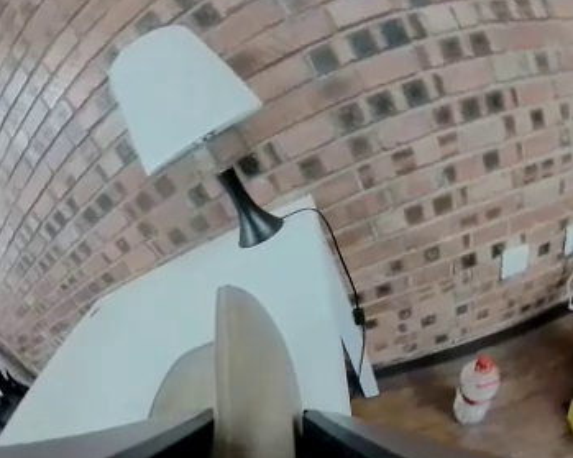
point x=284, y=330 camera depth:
23.2 centimeters
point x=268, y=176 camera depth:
54.2 centimeters
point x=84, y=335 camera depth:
48.8 centimeters
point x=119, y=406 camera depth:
21.9 centimeters
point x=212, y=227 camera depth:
59.5 centimeters
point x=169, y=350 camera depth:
28.3 centimeters
